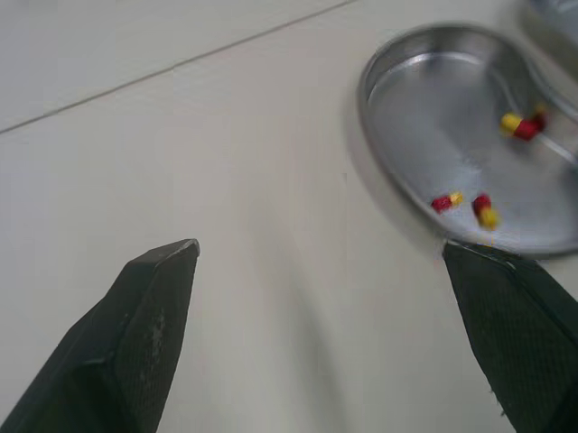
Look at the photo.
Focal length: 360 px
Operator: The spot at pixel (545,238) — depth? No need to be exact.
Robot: about 8 in
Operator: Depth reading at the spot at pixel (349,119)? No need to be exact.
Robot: about 10 in
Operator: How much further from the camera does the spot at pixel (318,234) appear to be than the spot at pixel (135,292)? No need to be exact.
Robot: about 6 in
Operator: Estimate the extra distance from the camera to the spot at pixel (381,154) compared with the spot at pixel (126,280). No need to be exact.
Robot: about 5 in
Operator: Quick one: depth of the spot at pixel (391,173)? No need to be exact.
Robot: about 8 in
